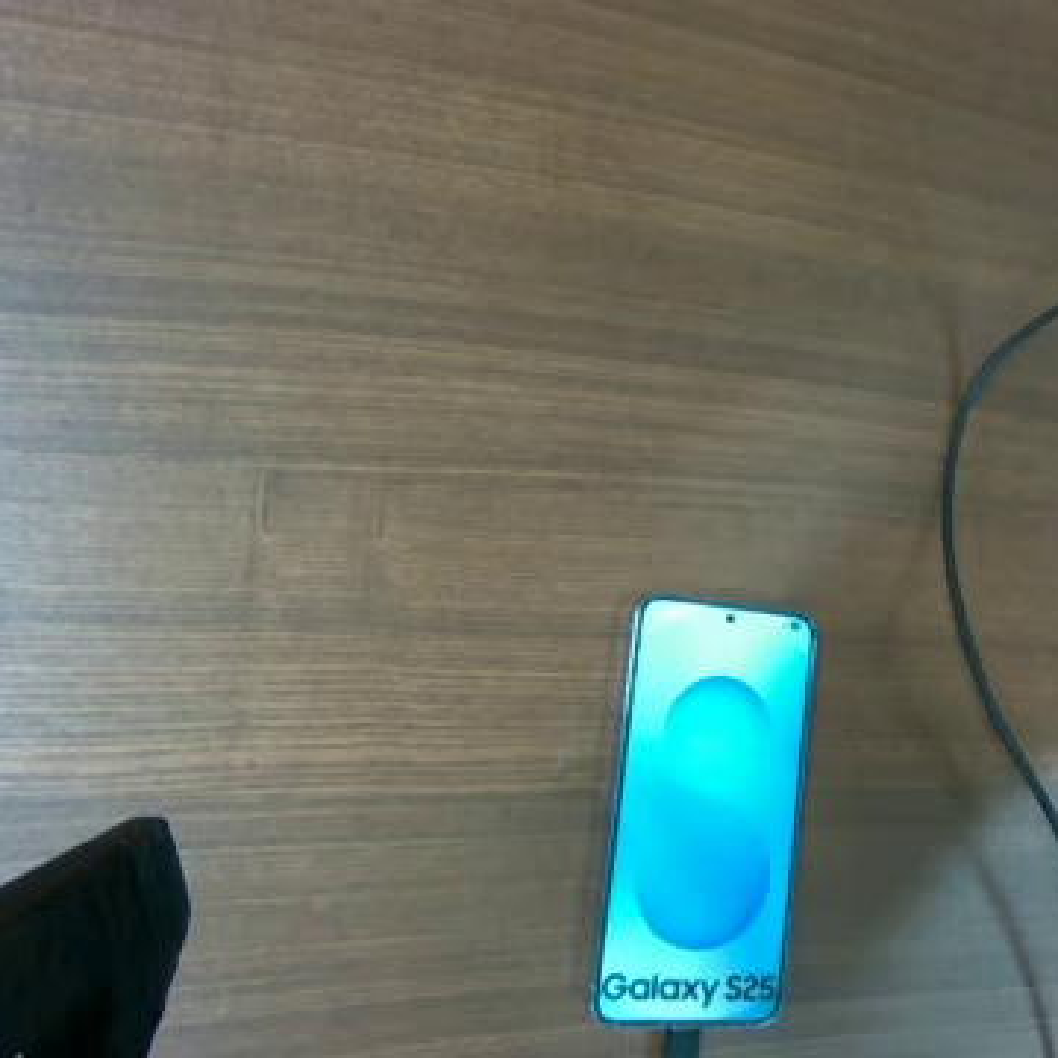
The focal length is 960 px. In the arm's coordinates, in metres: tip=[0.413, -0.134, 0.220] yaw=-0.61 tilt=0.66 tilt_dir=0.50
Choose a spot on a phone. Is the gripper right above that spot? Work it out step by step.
Phone: pixel (721, 662)
Where the gripper would land: (417, 716)
Gap right in the image: about 0.104 m
Gap up in the image: about 0.018 m
Image right, in the arm's axes = (cos(yaw), sin(yaw)) = (cos(-0.61), sin(-0.61)) = (0.820, -0.573)
Image up, in the arm's axes = (-sin(yaw), cos(yaw)) = (0.573, 0.820)
Move = gap right * image right + gap up * image up = 0.104 * (0.820, -0.573) + 0.018 * (0.573, 0.820) = (0.096, -0.045) m
Goal = tip + move = (0.413, -0.134) + (0.096, -0.045) = (0.509, -0.179) m
Distance to move = sqrt(0.096^2 + (-0.045)^2) = 0.106 m
Lined up (within 0.02 m)? 0.106 >= 0.02, so no
